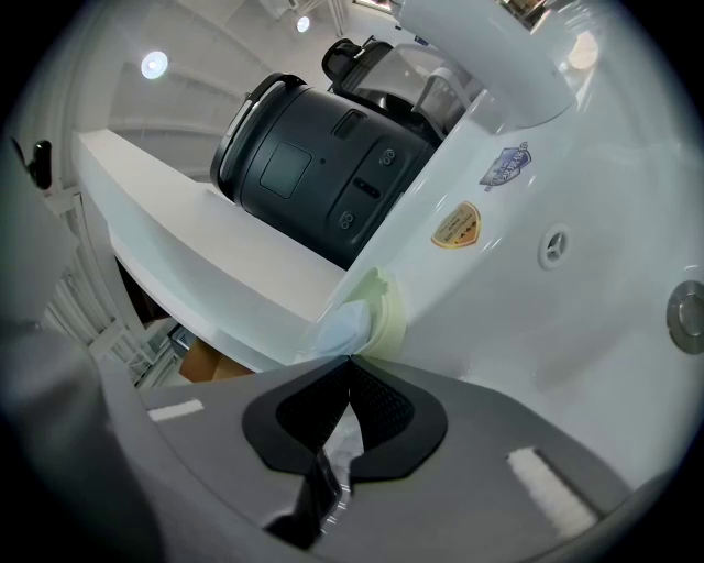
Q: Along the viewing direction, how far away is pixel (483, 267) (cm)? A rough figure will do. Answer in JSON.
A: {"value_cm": 8}
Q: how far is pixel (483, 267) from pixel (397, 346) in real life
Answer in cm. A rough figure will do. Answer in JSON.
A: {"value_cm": 7}
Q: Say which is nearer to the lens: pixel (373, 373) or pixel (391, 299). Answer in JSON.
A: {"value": "pixel (373, 373)"}
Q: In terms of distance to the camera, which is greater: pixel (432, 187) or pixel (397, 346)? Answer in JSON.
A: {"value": "pixel (432, 187)"}
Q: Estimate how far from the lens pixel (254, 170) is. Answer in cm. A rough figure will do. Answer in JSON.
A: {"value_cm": 43}
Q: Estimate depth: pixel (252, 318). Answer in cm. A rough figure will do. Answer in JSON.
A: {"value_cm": 30}
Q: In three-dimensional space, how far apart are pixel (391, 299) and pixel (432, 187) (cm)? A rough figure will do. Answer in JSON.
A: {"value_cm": 11}
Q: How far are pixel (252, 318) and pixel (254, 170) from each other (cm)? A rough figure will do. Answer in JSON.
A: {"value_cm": 45}
